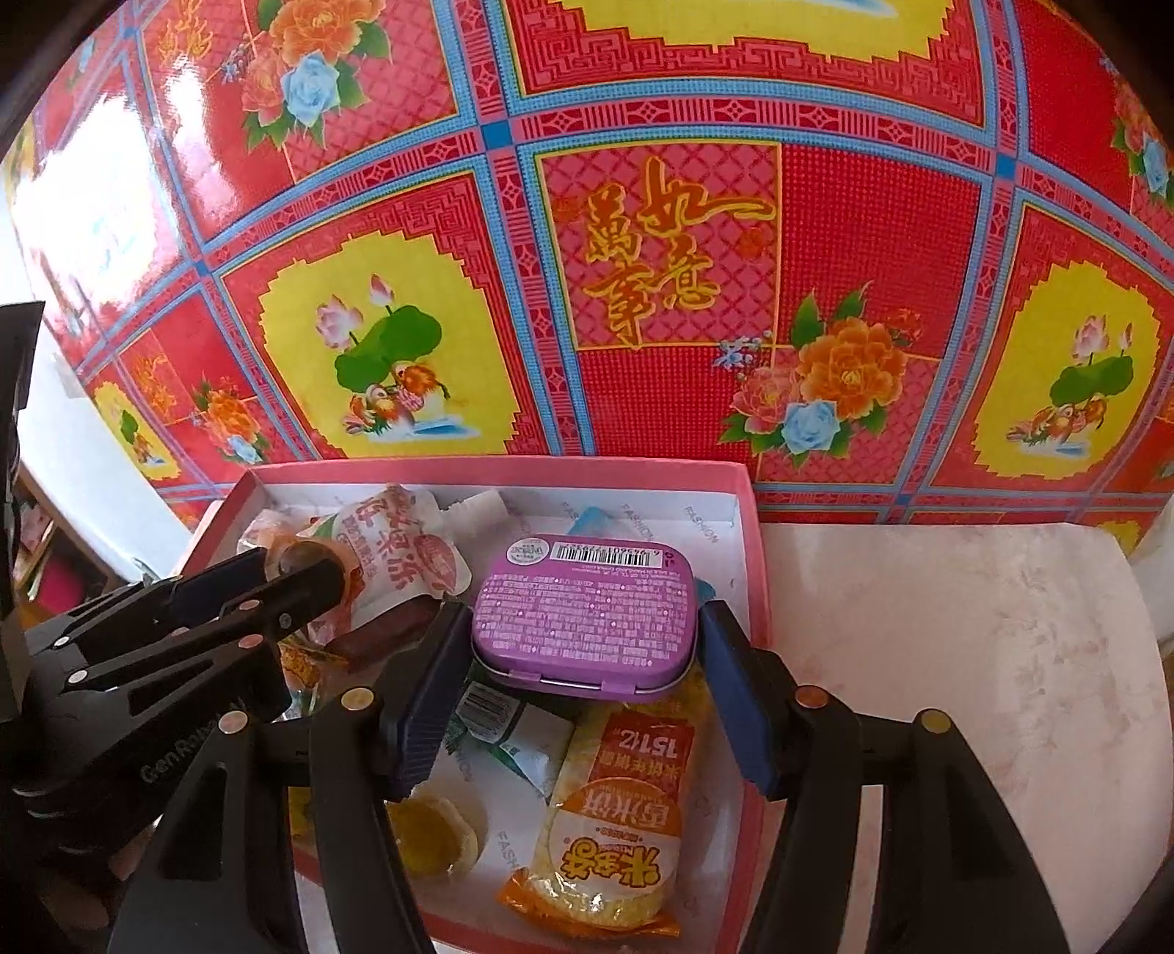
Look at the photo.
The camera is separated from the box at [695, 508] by 17.9 cm.
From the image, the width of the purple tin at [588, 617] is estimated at 5.6 cm.
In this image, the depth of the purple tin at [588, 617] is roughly 10.8 cm.
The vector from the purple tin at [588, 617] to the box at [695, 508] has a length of 8.6 cm.
